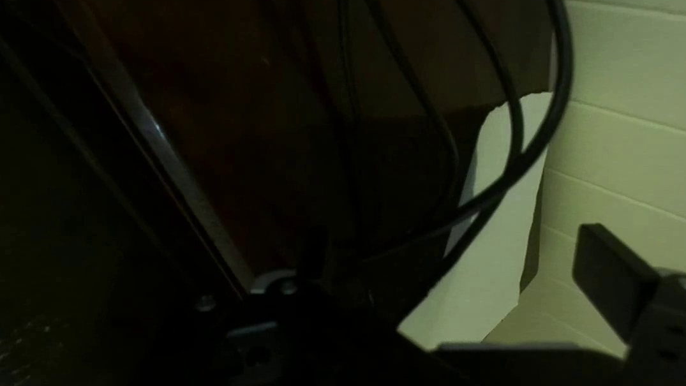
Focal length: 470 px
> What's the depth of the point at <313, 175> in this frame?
~0.222 m
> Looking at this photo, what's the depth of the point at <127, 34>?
~0.144 m
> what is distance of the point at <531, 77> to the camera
~0.325 m
